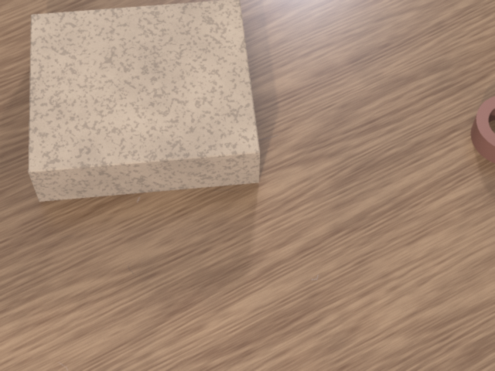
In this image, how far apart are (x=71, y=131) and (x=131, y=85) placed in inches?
2.17

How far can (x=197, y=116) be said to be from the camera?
2.118ft

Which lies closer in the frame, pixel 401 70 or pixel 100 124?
pixel 100 124

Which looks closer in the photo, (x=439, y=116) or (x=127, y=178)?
(x=127, y=178)

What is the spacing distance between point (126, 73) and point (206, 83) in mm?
58

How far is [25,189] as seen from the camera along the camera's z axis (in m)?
0.66

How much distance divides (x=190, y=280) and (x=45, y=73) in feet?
0.59

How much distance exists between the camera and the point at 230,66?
2.190ft

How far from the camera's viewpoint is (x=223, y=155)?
2.068 ft

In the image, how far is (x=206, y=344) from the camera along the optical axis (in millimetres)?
605

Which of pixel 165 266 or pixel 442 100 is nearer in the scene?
pixel 165 266

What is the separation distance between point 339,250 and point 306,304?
1.82 inches

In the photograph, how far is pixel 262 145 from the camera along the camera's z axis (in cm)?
68.3

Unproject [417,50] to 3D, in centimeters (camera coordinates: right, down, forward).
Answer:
(13.2, -10.5, 72.8)

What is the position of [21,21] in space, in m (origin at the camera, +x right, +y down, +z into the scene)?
(-0.179, -0.130, 0.740)

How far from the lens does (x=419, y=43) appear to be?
732mm

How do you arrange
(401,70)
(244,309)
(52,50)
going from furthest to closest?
1. (401,70)
2. (52,50)
3. (244,309)

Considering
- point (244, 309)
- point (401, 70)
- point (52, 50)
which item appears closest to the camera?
point (244, 309)

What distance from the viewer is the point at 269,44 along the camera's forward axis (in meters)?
0.73

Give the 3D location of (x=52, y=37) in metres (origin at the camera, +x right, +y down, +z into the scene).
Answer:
(-0.142, -0.107, 0.680)

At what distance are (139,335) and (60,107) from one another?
167 millimetres

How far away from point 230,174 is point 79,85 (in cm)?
12.3

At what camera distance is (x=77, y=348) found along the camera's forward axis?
1.979 ft
